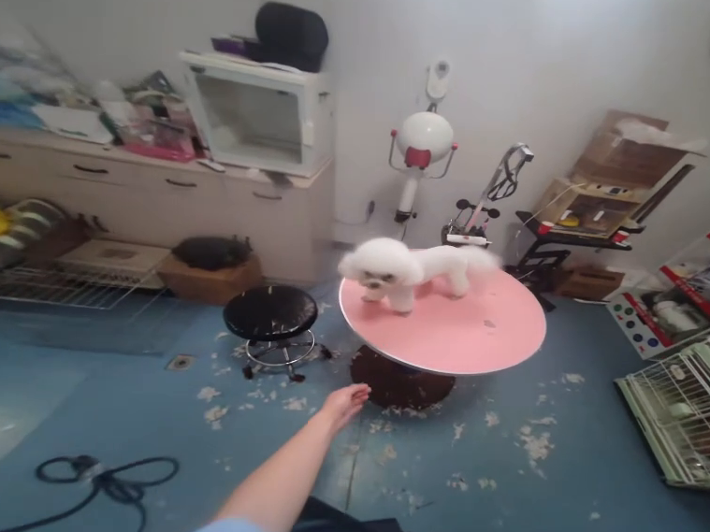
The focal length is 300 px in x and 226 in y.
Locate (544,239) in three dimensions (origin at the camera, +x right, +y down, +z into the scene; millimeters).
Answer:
(1040, -204, 1511)

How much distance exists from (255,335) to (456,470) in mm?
1136

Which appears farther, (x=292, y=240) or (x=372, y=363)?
(x=292, y=240)

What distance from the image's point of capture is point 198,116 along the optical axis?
1505mm

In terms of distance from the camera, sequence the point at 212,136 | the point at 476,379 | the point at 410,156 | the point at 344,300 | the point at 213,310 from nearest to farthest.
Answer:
1. the point at 344,300
2. the point at 410,156
3. the point at 476,379
4. the point at 212,136
5. the point at 213,310

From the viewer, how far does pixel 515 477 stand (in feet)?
3.429

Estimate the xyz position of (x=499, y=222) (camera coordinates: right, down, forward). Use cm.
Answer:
(100.0, -40.5, 196.9)

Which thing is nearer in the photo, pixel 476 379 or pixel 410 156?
pixel 410 156

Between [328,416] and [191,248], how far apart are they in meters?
1.581

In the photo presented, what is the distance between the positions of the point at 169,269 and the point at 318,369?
3.471ft

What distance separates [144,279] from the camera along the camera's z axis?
172.7cm

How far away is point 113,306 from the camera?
1701 millimetres

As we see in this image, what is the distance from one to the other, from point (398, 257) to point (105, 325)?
68.13 inches

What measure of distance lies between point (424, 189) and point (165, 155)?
50.80 inches

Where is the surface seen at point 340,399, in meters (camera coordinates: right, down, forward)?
(-0.029, 0.340, 0.542)

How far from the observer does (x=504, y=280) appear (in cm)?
101.8

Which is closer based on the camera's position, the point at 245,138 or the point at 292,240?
the point at 245,138

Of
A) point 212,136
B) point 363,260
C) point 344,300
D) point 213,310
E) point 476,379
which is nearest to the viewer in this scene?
point 363,260

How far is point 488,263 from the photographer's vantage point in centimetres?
95.4

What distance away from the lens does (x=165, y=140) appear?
1.617m

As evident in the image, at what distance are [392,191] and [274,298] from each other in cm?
125.4

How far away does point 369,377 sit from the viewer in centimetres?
146.4

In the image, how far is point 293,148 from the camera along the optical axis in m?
1.486
